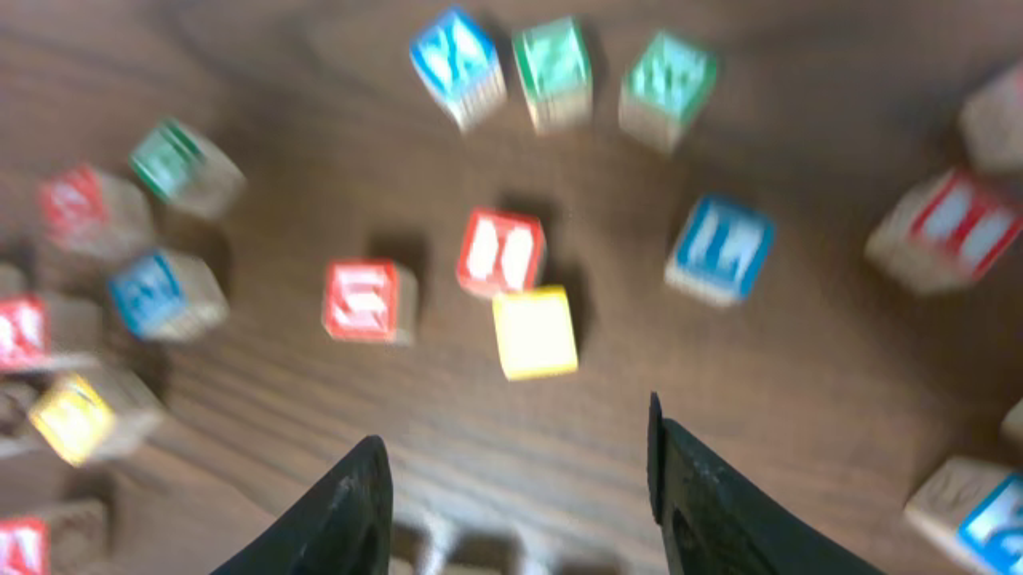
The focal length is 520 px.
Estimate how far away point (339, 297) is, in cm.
22.3
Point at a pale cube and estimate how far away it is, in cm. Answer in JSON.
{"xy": [183, 166], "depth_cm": 24.4}
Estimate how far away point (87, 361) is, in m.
0.265
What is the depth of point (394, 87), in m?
0.268
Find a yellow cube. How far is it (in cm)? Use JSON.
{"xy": [531, 312], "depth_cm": 21.0}
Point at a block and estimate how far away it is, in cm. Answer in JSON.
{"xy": [453, 50], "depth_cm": 23.2}
